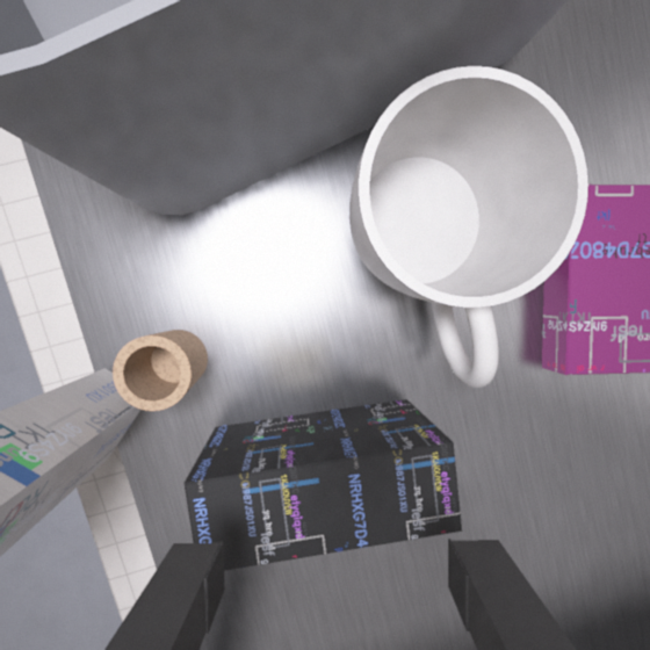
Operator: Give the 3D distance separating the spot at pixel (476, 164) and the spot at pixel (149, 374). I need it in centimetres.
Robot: 19.5 cm.
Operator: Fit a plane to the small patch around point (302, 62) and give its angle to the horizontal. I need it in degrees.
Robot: 90 degrees.
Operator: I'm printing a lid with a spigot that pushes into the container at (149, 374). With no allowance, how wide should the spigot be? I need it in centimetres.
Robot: 2.4 cm.
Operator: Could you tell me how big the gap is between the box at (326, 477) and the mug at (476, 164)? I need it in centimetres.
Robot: 2.3 cm.
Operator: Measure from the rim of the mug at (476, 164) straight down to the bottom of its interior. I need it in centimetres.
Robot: 7.2 cm.
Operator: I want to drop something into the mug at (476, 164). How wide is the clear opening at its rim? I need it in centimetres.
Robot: 8.0 cm.
